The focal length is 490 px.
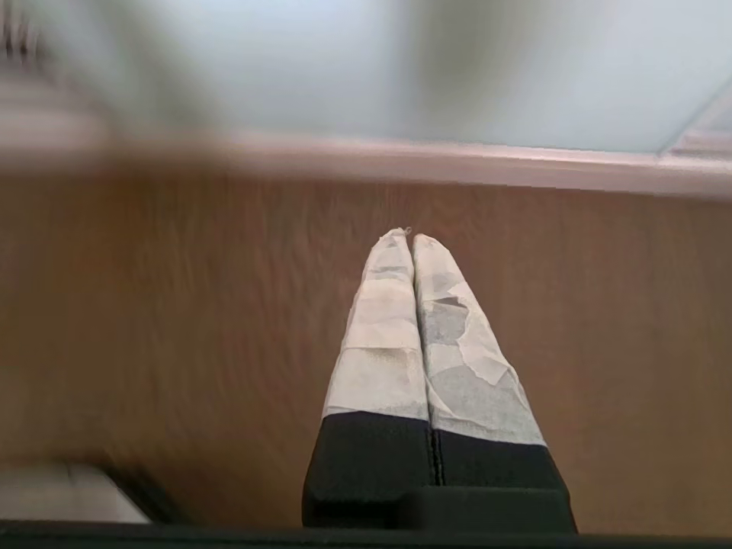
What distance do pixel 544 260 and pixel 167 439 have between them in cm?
61.8

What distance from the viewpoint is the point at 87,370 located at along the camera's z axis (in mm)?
706

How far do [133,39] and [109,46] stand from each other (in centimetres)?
3.6

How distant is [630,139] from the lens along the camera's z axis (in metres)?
0.695

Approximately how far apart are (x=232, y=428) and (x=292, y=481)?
4.40 inches

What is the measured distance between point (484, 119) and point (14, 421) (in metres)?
0.778

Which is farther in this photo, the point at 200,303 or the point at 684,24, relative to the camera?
the point at 200,303

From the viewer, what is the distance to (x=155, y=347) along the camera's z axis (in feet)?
2.358

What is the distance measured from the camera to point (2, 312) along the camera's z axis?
72.8 cm

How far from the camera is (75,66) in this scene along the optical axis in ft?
1.991

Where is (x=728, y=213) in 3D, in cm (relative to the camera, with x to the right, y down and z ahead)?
(59.7, -10.1, 80.5)

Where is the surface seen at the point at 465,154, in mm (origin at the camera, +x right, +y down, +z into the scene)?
(149, -180, 738)

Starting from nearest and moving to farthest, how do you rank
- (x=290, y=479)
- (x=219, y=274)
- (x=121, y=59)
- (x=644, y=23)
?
(x=644, y=23), (x=121, y=59), (x=290, y=479), (x=219, y=274)

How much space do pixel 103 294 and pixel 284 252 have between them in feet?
0.921

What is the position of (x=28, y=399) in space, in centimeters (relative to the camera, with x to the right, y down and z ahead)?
(-48.1, 17.9, 69.2)

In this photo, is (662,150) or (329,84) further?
(662,150)

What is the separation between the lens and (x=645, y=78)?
57.8 cm

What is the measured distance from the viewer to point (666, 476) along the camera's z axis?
69.1 cm

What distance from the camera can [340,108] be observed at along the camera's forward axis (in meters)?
0.663

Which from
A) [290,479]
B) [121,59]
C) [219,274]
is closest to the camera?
[121,59]

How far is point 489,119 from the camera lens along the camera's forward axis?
2.179 feet

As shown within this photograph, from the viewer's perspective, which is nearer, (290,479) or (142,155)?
(290,479)

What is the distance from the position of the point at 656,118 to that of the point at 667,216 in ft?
0.714
